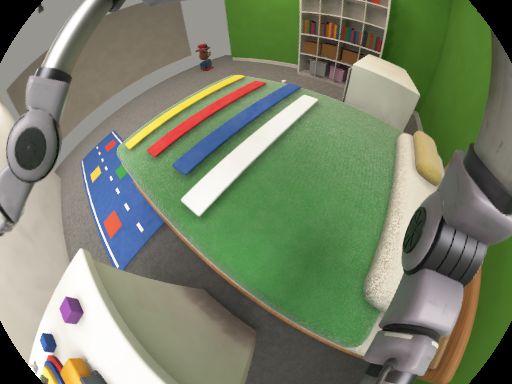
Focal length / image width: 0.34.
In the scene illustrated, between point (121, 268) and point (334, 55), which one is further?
point (334, 55)

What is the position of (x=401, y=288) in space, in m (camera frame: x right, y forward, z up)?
(0.150, 0.113, -0.099)

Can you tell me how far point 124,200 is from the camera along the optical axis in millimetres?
1302

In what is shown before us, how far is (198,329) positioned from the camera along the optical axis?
37.5 cm

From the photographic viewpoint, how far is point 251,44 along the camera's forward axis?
3.100 meters

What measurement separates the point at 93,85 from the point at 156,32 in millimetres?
2919

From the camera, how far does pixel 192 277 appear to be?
956mm

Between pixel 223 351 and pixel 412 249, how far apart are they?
1.668ft

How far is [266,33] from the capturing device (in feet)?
8.801

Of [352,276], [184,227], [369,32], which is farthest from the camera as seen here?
[369,32]

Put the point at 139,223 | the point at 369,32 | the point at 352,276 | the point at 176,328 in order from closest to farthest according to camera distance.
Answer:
the point at 176,328, the point at 352,276, the point at 139,223, the point at 369,32

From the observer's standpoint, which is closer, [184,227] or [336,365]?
[184,227]

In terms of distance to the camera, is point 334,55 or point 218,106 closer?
point 218,106

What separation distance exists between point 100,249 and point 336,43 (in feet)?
14.417

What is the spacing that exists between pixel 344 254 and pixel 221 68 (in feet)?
14.271

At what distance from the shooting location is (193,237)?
0.492 metres

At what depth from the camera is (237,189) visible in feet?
1.857

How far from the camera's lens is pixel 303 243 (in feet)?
1.483

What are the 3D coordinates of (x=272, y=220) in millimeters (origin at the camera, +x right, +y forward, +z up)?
(48, 498, -83)

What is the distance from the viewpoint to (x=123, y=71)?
3638 millimetres

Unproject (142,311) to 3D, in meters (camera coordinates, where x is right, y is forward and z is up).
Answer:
(-0.249, 0.256, -0.262)

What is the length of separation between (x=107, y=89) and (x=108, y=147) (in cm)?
429.9

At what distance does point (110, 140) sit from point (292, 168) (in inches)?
114.55
